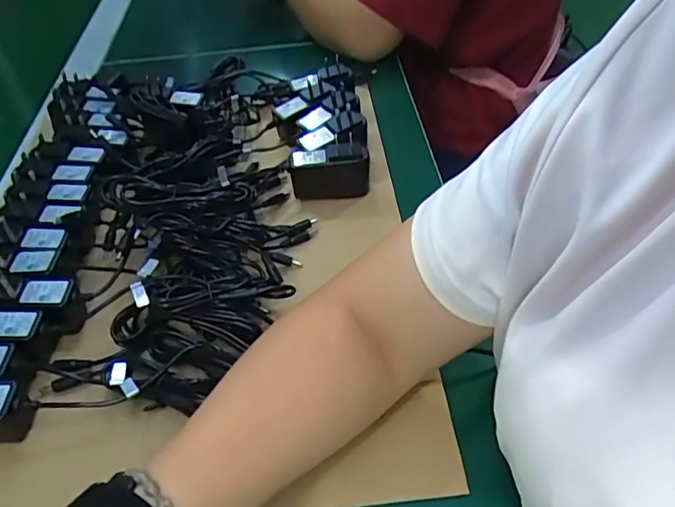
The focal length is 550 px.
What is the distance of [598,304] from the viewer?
20.7 cm

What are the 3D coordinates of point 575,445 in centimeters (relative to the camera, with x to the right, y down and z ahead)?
(9.4, 7.6, 21.6)

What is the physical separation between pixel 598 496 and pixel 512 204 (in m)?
0.12

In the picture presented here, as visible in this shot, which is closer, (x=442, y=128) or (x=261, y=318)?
(x=261, y=318)

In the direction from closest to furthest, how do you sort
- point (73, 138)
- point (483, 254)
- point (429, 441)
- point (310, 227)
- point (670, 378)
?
point (670, 378), point (483, 254), point (429, 441), point (310, 227), point (73, 138)

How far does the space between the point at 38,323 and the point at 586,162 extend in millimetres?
373

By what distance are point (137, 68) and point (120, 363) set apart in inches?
22.24

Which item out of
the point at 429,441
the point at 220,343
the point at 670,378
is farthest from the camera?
the point at 220,343

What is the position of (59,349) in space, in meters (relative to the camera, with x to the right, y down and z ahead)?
(-0.213, 0.074, 0.420)

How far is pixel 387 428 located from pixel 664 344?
209mm

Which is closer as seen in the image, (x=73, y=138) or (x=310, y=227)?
(x=310, y=227)

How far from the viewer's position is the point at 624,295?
0.655 feet

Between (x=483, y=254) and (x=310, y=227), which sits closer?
(x=483, y=254)

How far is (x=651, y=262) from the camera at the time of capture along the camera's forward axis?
0.19 m

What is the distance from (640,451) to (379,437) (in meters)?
0.19

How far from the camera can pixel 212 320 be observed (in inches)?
15.89

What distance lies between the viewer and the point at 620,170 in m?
0.20

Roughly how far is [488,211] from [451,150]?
680mm

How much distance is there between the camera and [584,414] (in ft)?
0.70

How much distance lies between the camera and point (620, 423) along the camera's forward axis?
20.3 cm

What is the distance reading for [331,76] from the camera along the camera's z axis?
61.0 cm

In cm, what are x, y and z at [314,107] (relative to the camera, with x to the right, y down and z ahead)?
(-2.4, -15.1, 56.6)

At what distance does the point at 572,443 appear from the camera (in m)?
0.22
